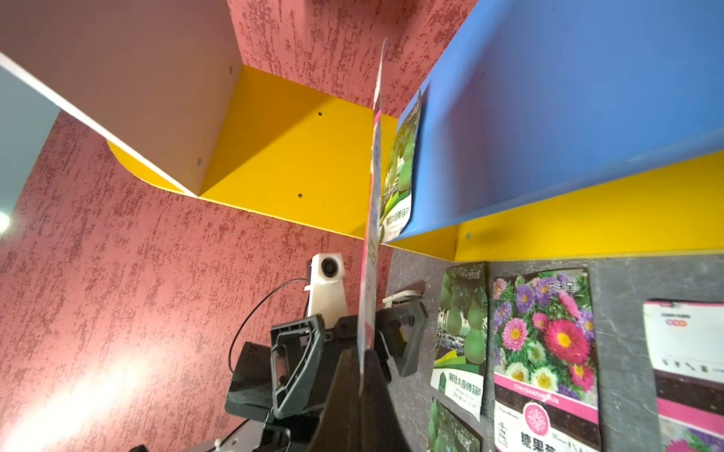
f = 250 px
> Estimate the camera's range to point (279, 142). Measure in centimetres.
37.3 centimetres
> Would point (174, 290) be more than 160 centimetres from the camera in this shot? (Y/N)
N
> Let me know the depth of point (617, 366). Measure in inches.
7.6 inches
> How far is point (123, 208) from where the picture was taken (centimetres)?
65.7 centimetres
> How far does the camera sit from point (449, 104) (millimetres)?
246 millimetres
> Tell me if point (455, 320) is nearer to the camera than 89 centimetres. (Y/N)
Y
